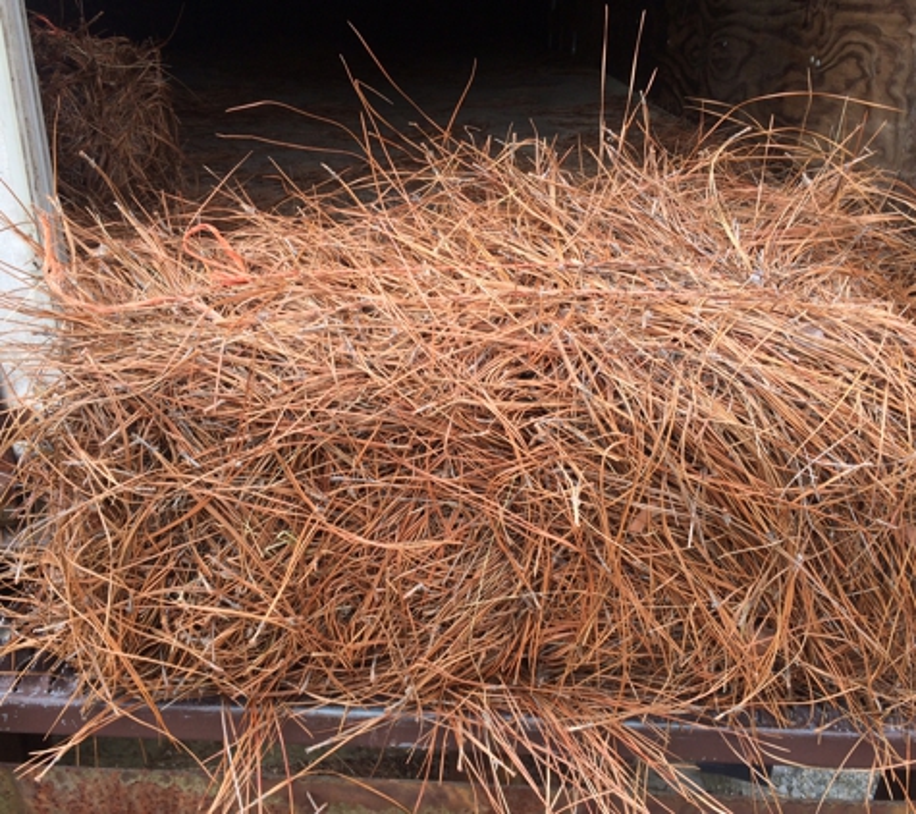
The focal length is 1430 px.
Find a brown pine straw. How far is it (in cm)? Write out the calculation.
Pixel: (105, 114)
Opposite edges: (43, 16), (141, 197)
Apparent size = √((141 − 43)² + (197 − 16)²) = 206 px
Actual size ≈ 36.0 cm
Distance = focal length × actual size ÷ apparent size = 1430 × 36.0 ÷ 206 = 249.9 cm
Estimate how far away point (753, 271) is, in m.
1.87
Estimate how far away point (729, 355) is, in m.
1.70
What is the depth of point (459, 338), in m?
1.73
